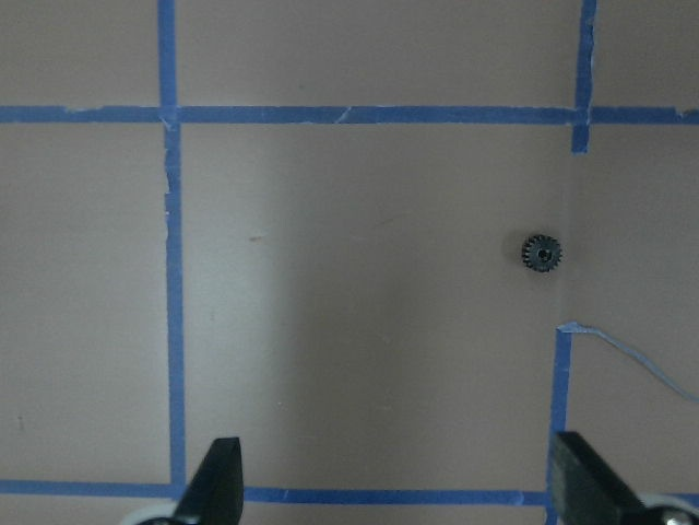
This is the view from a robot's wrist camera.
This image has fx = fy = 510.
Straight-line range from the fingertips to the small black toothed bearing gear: 185 millimetres.
